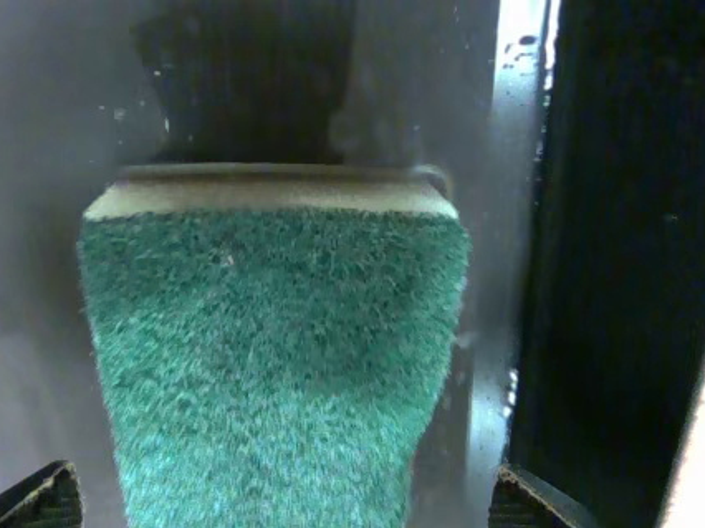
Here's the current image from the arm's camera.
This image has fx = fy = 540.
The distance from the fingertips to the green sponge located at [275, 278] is 4.1 centimeters.
